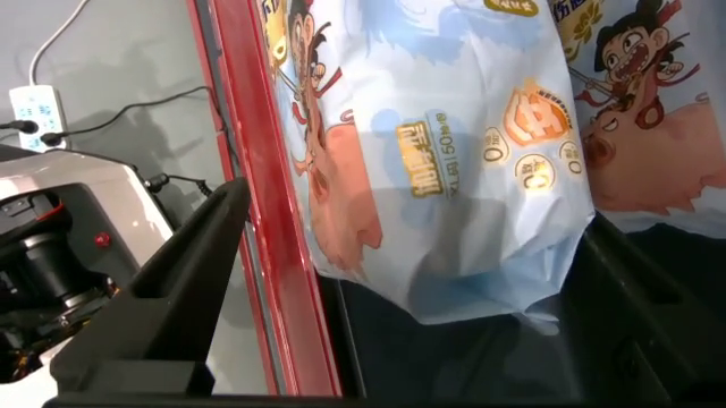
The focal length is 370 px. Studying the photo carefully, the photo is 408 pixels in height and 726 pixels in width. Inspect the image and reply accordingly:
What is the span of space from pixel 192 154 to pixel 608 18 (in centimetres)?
108.2

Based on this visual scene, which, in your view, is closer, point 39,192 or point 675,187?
point 675,187

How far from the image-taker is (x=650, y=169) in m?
0.15

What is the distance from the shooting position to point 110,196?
2.577 ft

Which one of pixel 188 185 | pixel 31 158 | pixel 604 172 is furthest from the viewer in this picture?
pixel 188 185

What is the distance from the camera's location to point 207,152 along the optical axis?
3.515 ft

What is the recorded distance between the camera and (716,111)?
0.419 feet

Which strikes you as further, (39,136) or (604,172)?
(39,136)

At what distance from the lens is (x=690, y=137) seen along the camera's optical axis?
13.4cm

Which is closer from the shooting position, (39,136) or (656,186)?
(656,186)

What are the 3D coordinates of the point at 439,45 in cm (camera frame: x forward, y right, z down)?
(9.4, 2.0, -4.0)

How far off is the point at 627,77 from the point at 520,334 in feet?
0.47

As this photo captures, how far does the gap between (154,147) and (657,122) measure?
114.3cm

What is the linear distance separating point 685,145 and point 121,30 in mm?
1328

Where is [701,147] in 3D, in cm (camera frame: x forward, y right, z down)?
(13.1, 12.2, -2.0)

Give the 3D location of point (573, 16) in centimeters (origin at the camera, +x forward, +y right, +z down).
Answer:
(16.9, 9.8, -8.7)

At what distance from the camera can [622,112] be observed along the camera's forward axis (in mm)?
156

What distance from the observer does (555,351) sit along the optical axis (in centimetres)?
21.5

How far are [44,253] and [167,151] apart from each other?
0.39 metres

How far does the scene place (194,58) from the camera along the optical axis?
109.9cm

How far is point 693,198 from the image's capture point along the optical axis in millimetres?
134

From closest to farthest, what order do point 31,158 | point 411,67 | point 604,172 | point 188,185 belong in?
point 411,67
point 604,172
point 31,158
point 188,185

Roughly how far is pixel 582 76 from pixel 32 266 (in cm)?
99.6
